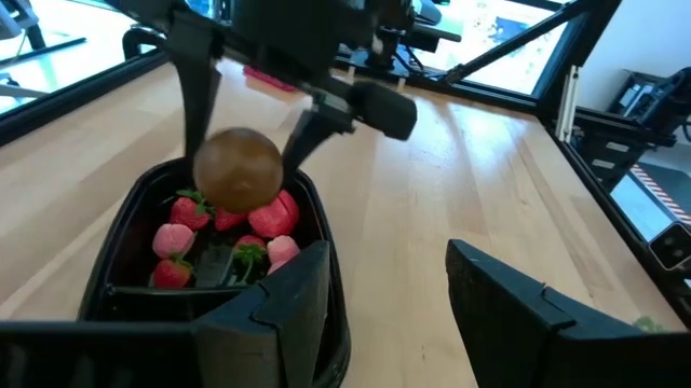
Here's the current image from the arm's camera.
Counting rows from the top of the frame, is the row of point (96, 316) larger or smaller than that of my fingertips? Larger
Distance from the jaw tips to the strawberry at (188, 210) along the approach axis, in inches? 6.8 in
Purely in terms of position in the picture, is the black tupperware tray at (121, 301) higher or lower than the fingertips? Lower
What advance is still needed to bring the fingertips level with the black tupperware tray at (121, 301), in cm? 8.0 cm
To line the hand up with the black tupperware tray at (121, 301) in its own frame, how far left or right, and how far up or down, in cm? Left 14.9 cm; down 7.6 cm
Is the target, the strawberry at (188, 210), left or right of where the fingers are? Left
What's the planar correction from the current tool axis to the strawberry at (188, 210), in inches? Left 5.7 in; down 2.1 in
